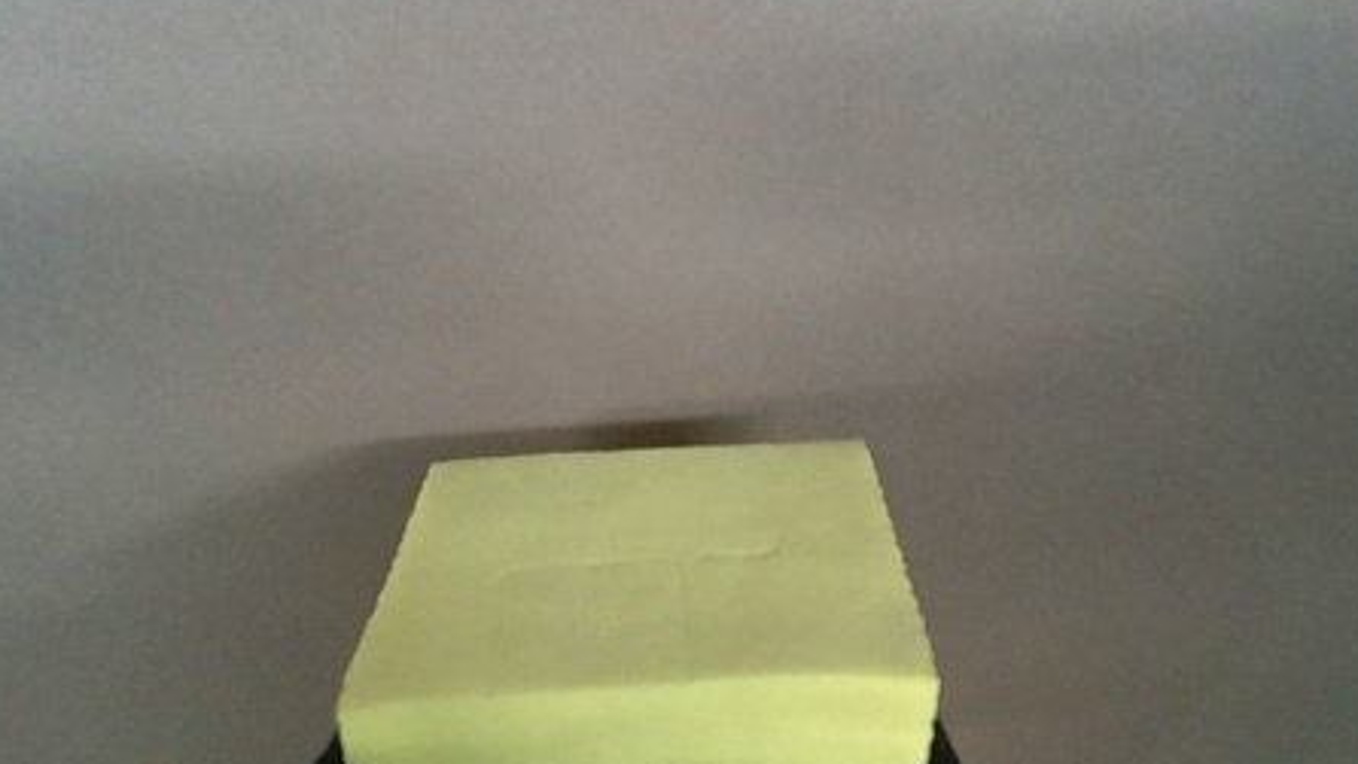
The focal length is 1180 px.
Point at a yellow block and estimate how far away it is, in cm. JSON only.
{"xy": [640, 692], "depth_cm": 12.9}
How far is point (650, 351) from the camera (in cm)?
20.2
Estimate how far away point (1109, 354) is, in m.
0.211
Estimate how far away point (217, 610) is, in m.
0.205
